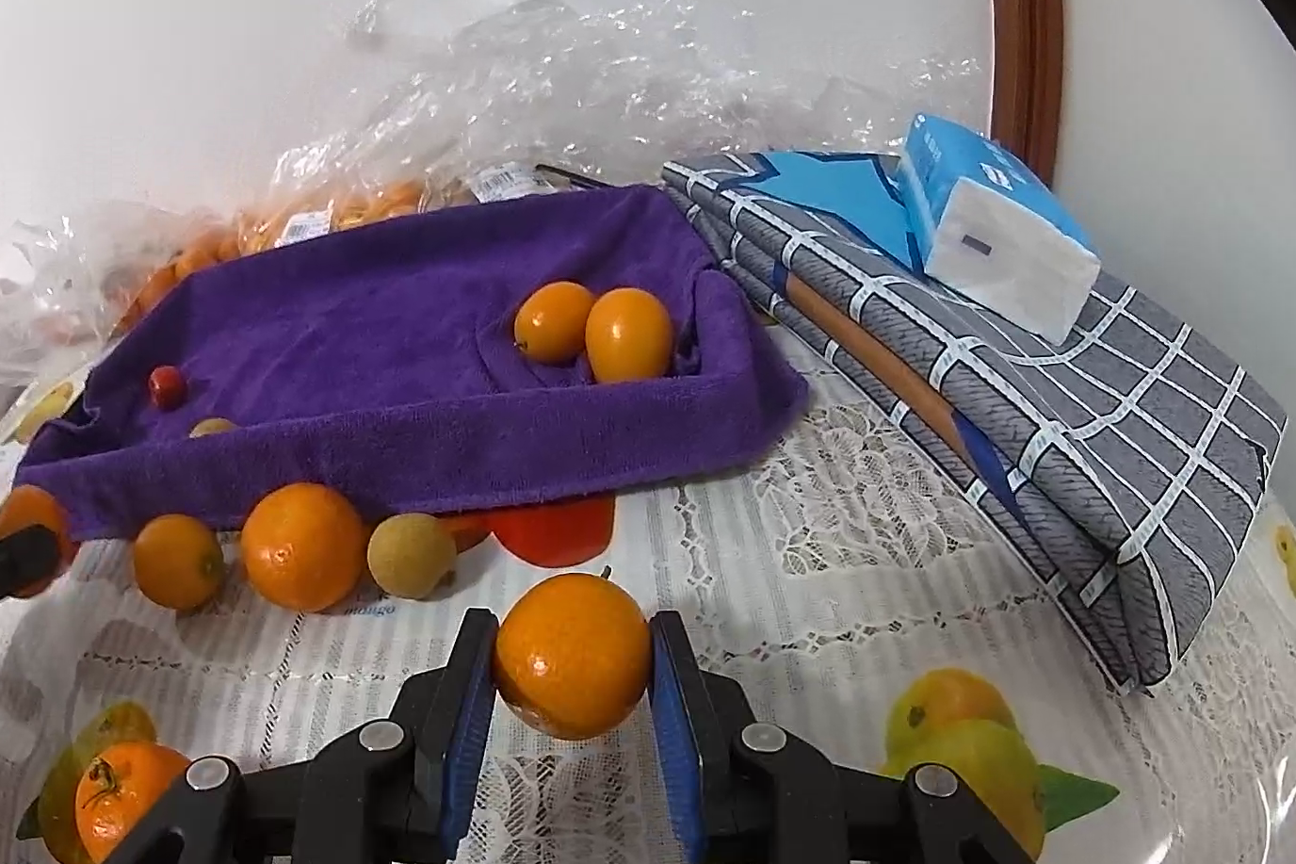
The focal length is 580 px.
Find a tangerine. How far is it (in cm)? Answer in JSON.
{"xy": [572, 655], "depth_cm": 10.0}
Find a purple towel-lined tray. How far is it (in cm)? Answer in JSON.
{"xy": [393, 443], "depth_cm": 17.0}
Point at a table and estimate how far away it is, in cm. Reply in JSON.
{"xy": [798, 499], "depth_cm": 17.4}
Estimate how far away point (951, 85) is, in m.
0.36
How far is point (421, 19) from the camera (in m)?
0.35
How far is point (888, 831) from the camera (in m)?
0.06
